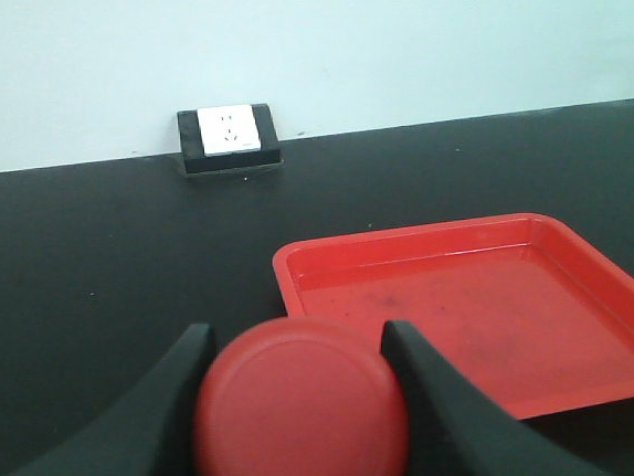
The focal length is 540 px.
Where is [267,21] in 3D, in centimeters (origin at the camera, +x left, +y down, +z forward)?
(7.4, -32.9, 82.1)

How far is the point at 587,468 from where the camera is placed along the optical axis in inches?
2.75

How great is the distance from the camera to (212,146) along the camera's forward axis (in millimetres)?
819

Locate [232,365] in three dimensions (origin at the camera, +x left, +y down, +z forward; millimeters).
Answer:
(16, 24, 103)

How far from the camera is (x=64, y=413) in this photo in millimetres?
444

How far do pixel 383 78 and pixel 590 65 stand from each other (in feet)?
1.353

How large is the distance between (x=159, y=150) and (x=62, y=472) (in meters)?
0.863

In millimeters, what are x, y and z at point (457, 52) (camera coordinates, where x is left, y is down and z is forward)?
(-241, -318, 938)

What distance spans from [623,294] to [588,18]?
25.96 inches

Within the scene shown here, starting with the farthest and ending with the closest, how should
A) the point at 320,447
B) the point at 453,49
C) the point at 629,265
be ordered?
1. the point at 453,49
2. the point at 629,265
3. the point at 320,447

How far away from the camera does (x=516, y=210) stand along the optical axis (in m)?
0.718

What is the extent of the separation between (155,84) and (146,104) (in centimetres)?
3.4

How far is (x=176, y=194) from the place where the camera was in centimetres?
76.2

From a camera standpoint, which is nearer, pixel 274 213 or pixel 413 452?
pixel 413 452

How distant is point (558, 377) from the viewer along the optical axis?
47.1 cm

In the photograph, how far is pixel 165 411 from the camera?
81 mm

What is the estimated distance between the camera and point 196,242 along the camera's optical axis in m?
0.656

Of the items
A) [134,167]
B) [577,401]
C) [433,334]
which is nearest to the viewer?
[577,401]

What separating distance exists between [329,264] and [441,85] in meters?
0.517

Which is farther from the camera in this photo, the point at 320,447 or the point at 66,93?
the point at 66,93

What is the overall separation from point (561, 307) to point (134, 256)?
1.516 feet

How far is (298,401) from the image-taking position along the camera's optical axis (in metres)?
0.097

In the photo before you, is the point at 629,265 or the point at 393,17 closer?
the point at 629,265
